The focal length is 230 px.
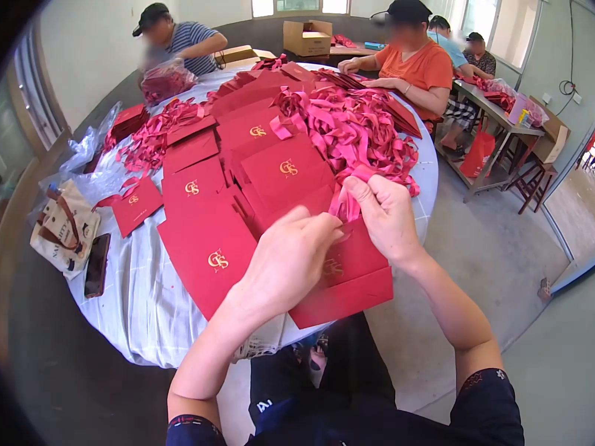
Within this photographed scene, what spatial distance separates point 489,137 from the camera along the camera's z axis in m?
1.21

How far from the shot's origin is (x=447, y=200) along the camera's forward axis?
1.54m

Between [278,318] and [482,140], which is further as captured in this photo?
[482,140]

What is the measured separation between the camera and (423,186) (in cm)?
46.3

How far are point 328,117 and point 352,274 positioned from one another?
325 millimetres

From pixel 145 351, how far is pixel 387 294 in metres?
0.41

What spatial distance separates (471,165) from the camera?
1.32m

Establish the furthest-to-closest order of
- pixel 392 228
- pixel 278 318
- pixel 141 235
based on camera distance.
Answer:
pixel 141 235 → pixel 278 318 → pixel 392 228

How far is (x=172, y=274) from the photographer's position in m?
0.38

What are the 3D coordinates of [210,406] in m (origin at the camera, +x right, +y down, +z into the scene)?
(-0.135, 0.262, 0.234)

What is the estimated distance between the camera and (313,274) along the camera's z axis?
0.677ft

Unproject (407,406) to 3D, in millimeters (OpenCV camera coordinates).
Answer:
(505, 905, 752)

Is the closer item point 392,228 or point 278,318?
point 392,228

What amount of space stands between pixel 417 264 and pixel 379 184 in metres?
0.09

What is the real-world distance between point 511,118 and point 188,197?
5.378 ft

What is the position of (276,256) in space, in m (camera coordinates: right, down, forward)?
(-0.018, 0.030, 0.200)

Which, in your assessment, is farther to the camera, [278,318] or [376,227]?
[278,318]

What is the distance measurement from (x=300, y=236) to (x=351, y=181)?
0.275 feet

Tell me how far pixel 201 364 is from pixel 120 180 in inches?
24.05

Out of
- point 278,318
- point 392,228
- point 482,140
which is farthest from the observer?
point 482,140

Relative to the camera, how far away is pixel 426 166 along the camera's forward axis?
1.661 ft

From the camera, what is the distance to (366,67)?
953 mm

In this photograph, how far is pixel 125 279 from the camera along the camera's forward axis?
1.185ft
